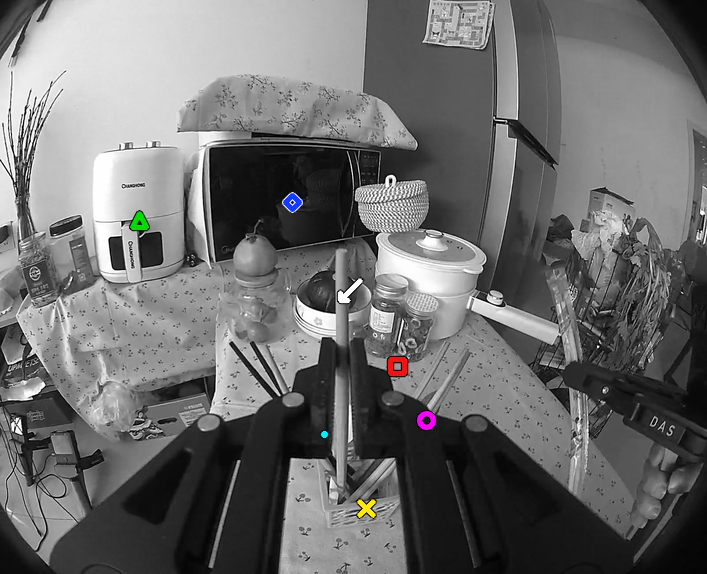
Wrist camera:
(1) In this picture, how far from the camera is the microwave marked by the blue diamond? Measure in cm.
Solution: ~59.1 centimetres.
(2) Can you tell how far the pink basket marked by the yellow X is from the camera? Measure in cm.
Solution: ~18.1 centimetres.
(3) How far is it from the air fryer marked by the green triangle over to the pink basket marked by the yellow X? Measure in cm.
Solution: ~59.8 centimetres.
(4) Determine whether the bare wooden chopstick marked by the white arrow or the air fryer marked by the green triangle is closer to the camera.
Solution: The bare wooden chopstick.
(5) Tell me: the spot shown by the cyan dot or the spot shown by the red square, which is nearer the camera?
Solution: The spot shown by the cyan dot.
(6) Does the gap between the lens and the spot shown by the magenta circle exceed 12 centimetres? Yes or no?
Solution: No.
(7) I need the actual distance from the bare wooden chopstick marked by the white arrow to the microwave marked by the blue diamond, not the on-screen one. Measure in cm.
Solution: ~50.3 centimetres.
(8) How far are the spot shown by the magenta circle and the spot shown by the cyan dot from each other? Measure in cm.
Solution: ~2.9 centimetres.
